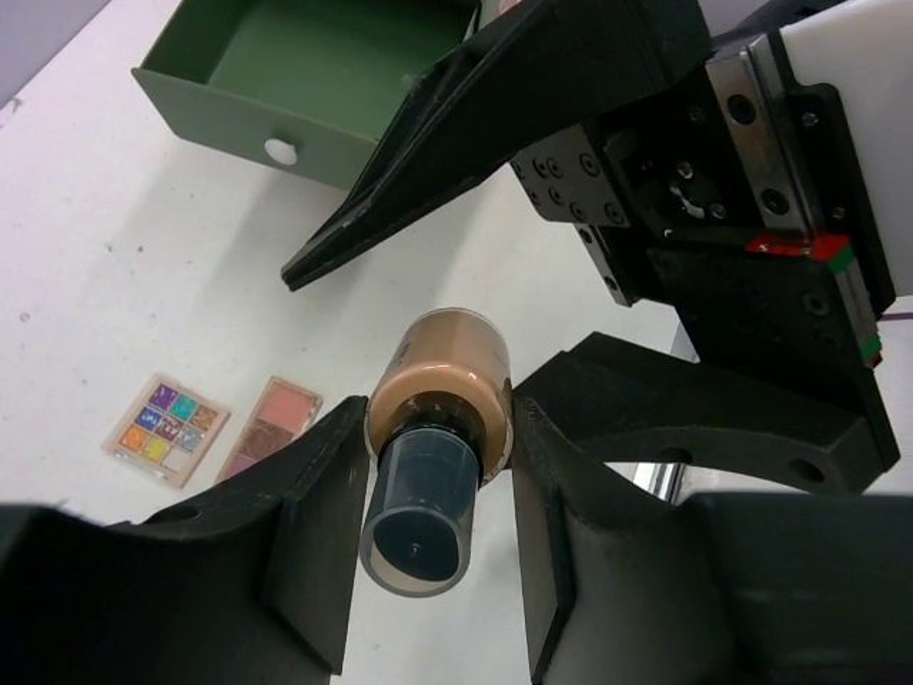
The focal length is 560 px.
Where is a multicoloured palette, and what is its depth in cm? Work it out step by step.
Location: (169, 428)
Edge pixels: (131, 408), (204, 454)
Size in pixels = √((204 - 131)² + (454 - 408)²) = 86 px
Actual size ≈ 7.2 cm
Depth = focal length × actual size / size in pixels = 560 × 7.2 / 86 = 46.9 cm
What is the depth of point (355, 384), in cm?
48.4
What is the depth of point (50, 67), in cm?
56.7
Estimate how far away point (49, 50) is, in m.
0.567
